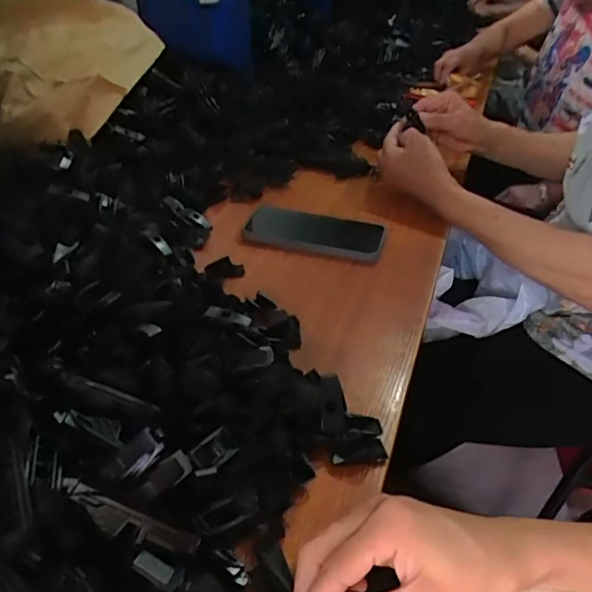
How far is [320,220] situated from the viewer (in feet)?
2.151

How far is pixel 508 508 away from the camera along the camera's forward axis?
86.0 centimetres

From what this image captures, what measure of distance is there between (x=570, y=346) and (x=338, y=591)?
49.5cm

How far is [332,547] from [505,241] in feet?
1.445

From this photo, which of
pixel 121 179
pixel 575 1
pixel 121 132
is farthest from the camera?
pixel 575 1

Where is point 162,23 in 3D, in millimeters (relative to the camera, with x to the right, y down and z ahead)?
(-318, -650, 1270)

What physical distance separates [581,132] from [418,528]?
0.687 metres

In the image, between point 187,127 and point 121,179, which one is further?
point 187,127

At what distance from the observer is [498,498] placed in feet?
2.794

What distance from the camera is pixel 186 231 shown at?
62.1 cm

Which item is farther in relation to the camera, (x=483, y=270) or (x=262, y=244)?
(x=483, y=270)

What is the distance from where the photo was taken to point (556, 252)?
1.892ft

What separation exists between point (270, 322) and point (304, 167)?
382 millimetres

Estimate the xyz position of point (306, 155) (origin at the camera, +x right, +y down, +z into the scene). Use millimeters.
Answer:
(16, -216, 813)

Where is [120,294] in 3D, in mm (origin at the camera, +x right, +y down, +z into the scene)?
(-138, -1, 418)

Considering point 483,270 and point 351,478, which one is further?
point 483,270

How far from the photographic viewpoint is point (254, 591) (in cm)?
29.2

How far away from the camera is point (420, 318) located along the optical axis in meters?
0.525

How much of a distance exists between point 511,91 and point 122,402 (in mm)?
2104

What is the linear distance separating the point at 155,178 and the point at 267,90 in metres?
0.349

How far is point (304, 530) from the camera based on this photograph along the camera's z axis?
0.327m

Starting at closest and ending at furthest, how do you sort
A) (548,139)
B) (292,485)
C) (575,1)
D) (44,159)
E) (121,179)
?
(292,485) < (44,159) < (121,179) < (548,139) < (575,1)

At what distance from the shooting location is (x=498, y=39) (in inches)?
63.10
